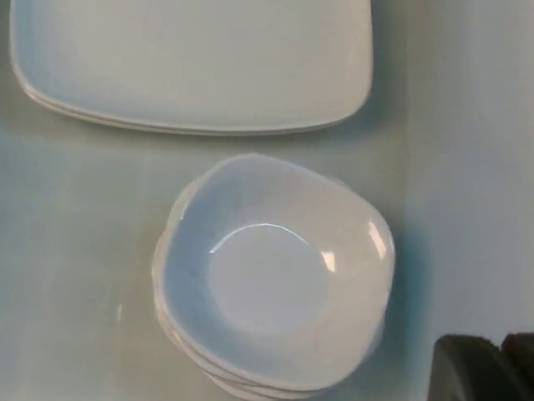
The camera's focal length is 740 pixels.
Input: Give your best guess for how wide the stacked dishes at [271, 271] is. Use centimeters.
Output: 13.0
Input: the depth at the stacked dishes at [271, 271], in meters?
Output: 0.427
